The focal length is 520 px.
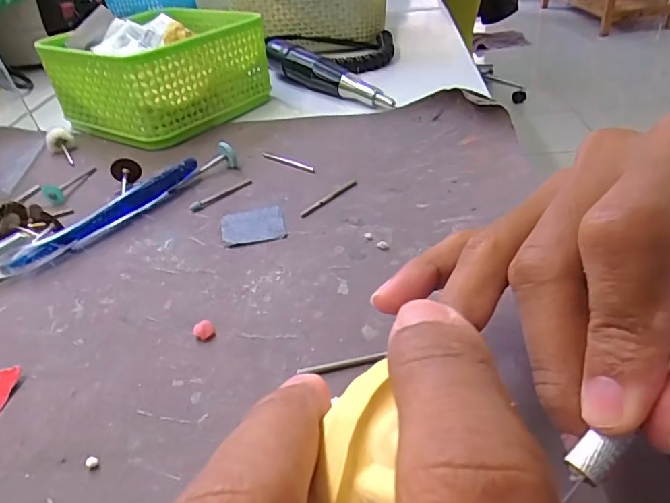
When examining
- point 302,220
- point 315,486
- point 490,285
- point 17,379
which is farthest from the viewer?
point 302,220

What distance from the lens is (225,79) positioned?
0.385 metres

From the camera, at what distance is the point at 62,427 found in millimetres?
173

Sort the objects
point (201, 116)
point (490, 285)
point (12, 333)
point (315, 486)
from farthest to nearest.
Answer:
point (201, 116) → point (12, 333) → point (490, 285) → point (315, 486)

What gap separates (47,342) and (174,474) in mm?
92

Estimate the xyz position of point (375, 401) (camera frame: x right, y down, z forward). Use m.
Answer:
(0.007, 0.027, 0.091)

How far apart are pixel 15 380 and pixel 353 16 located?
1.418 ft

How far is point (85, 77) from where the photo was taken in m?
0.359

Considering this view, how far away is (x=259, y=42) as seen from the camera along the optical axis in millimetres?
398

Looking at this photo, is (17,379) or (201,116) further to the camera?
(201,116)

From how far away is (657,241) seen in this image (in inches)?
4.19

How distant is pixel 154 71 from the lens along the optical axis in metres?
0.335

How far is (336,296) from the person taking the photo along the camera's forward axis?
0.216m

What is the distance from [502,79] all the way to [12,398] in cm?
252.7

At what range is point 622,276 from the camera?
11.0 cm

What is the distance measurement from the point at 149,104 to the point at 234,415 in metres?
0.246

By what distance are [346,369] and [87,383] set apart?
9.6 centimetres

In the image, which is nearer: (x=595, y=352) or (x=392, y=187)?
(x=595, y=352)

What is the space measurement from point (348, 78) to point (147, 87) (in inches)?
5.94

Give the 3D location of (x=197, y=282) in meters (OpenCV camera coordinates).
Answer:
(-0.062, 0.014, 0.232)

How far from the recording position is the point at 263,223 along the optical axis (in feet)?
0.874

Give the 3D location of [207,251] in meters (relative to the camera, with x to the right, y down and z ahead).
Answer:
(-0.063, 0.000, 0.253)

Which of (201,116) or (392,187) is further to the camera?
(201,116)
